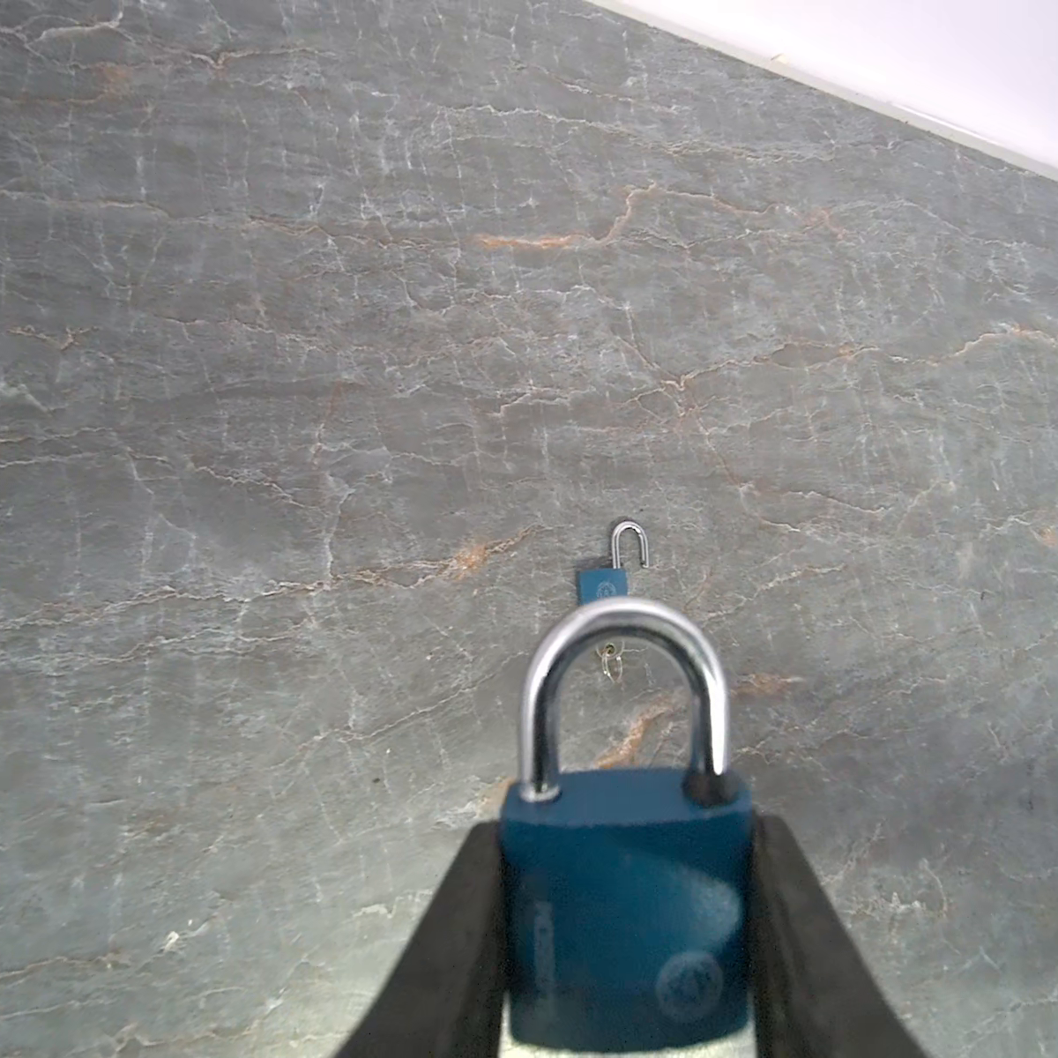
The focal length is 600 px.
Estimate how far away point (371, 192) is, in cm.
31.8
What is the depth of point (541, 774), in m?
0.089
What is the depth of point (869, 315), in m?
0.403
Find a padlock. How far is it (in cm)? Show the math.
Pixel: (630, 843)
Edge pixels: (500, 824), (751, 824)
Apparent size = 751 - 500 = 251 px
Physical size ~ 3.5 cm
Depth = focal length * physical size / apparent size = 600 * 3.5 / 251 = 8.4 cm
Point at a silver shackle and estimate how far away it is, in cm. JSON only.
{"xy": [624, 614], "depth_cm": 9.0}
